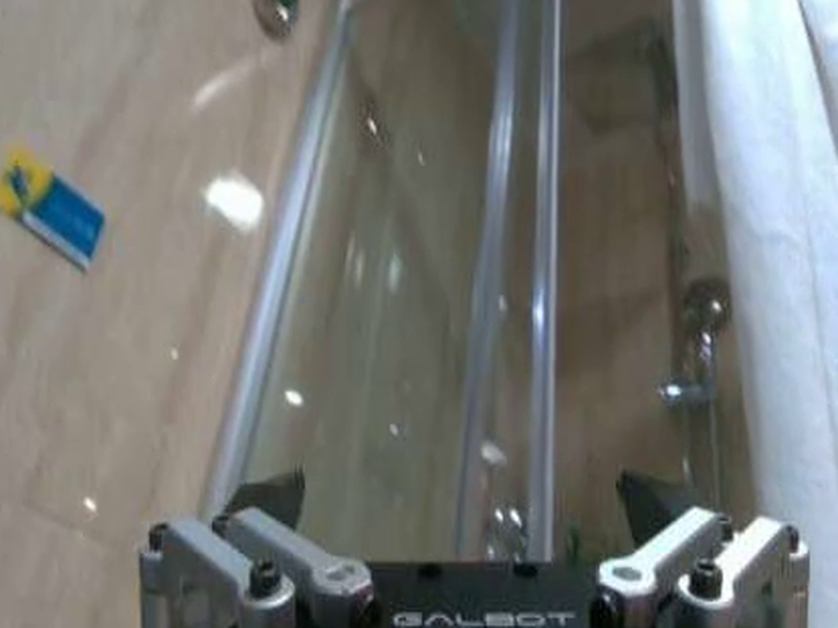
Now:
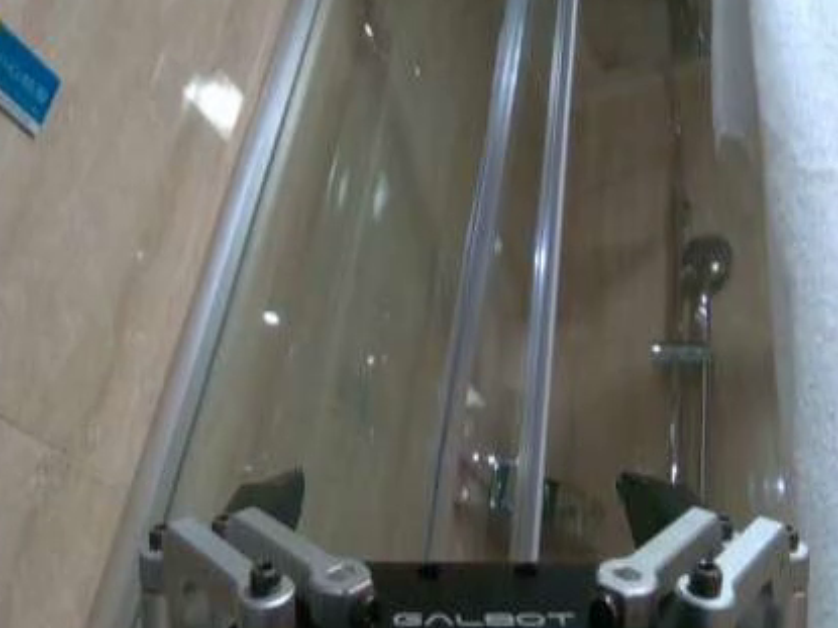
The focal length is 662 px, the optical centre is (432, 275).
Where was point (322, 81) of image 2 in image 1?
[333, 181]
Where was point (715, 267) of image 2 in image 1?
[716, 307]
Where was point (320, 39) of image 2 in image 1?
[329, 143]
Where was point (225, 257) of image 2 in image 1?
[255, 355]
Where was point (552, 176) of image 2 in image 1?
[544, 255]
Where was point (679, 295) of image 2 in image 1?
[683, 337]
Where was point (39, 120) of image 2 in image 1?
[89, 254]
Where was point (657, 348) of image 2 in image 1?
[665, 389]
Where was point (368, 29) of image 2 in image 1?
[372, 126]
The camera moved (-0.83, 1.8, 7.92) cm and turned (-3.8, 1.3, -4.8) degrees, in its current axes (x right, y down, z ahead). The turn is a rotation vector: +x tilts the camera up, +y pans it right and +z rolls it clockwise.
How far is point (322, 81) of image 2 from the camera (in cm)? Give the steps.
Same point in image 1: (333, 181)
Lens distortion: small, but non-square pixels can throw off triangulation
Depth ≈ 100.5 cm
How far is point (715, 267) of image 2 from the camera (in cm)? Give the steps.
Same point in image 1: (716, 307)
Lens distortion: small
With the camera's turn undone = (716, 307) rotated by (3.8, -1.3, 4.8) degrees = (696, 286)
Disparity in x = 696 − 715 = -19 px
Pixels from centre = 696 − 432 = 264 px
Depth = (focal length × move right − pixels from centre × move ahead) ÷ disparity = (662 × (-0.83) − 264 × 7.92) ÷ (-19) = (-549.46 − 2090.88) ÷ (-19) = -2640.34 ÷ (-19) = 139.0 cm
